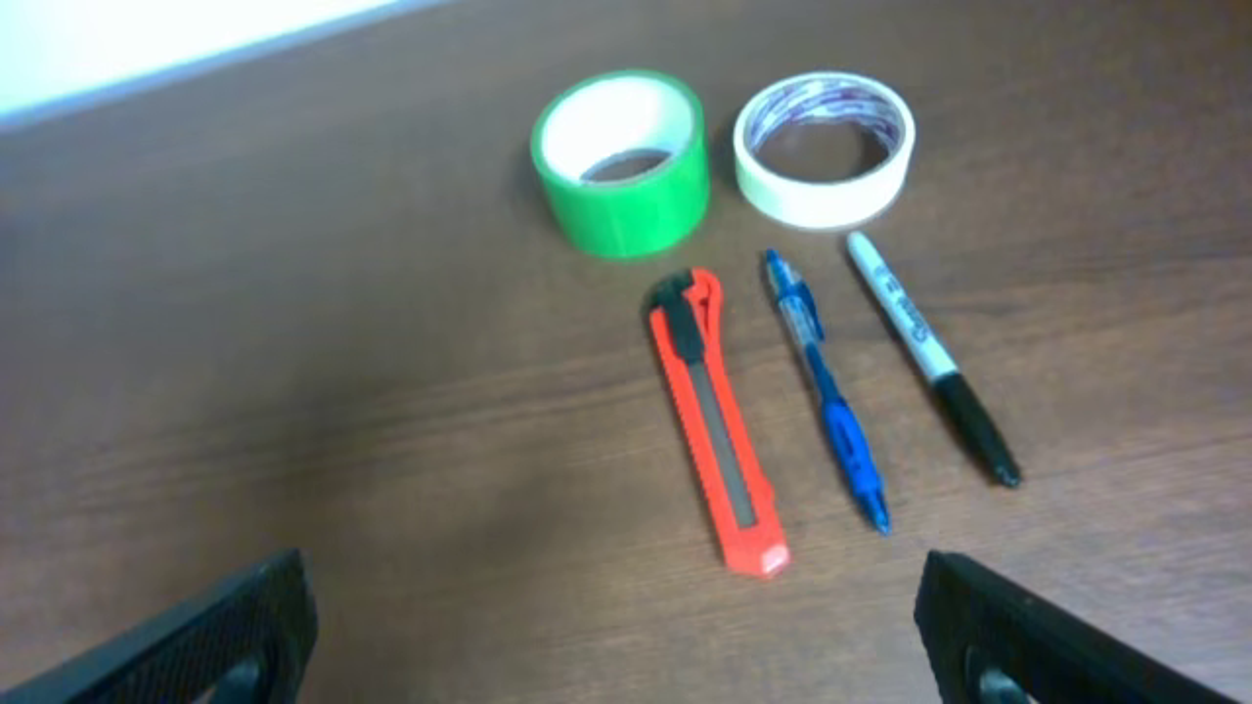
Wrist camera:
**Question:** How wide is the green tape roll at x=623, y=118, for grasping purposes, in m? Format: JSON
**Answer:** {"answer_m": 0.084}

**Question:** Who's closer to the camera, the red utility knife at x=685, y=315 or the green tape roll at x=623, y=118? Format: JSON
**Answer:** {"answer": "red utility knife"}

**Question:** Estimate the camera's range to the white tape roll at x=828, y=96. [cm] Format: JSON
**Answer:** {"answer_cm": 35.6}

